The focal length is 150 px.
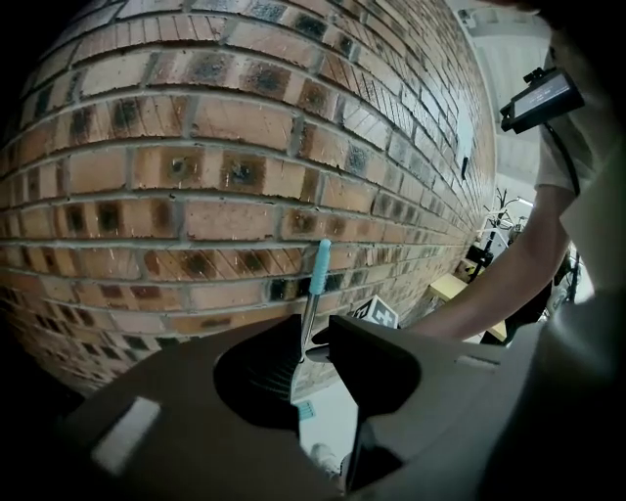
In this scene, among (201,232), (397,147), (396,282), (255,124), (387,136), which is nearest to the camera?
(255,124)

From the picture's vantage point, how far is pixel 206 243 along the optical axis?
0.539 feet

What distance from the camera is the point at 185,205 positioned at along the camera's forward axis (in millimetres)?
135

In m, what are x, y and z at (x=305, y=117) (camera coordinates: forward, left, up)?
(0.153, 0.012, 0.165)

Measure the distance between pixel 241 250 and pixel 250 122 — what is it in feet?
0.53

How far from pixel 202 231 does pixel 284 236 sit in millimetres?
109

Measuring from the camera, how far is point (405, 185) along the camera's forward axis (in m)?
0.30

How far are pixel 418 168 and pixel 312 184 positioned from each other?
0.29m

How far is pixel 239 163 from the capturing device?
145 millimetres

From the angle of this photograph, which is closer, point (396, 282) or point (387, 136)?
point (387, 136)

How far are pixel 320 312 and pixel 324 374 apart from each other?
0.60m

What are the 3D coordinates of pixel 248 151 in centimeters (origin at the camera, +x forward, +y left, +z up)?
(14.4, 7.6, 11.0)

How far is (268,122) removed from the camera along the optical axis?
0.14 meters

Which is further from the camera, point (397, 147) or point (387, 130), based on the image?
point (397, 147)

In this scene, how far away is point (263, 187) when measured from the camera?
0.17 m

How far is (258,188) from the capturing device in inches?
6.62

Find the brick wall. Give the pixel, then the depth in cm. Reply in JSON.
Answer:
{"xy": [197, 147], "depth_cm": 11.5}

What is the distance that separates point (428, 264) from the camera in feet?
2.12
